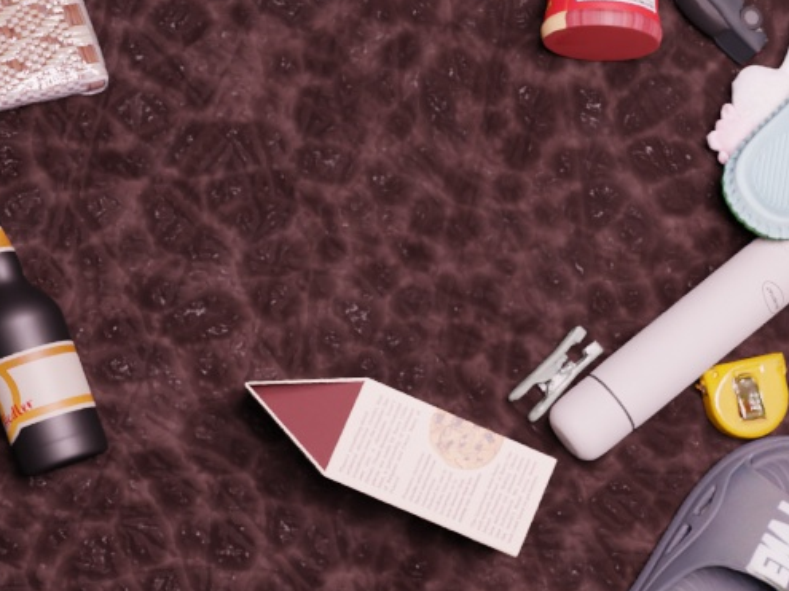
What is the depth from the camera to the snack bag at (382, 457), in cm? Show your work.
Edge pixels: (247, 383), (538, 508)
True span across the view ≈ 21.7 cm
Span in pixels = √((538 - 247)² + (508 - 383)²) = 317 px
Focal length ≈ 1460 px
Distance = focal length × true span / span in pixels = 1460 × 21.7 / 317 = 99.9 cm
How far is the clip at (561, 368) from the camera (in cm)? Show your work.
Edge pixels: (599, 342), (527, 416)
True span across the view ≈ 7.5 cm
Span in pixels = √((599 - 527)² + (416 - 342)²) = 103 px
Distance = focal length × true span / span in pixels = 1460 × 7.5 / 103 = 106.3 cm
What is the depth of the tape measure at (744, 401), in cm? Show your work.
Edge pixels: (702, 396), (788, 396)
True span across the view ≈ 6.5 cm
Span in pixels = 788 - 702 = 86 px
Distance = focal length × true span / span in pixels = 1460 × 6.5 / 86 = 110.3 cm
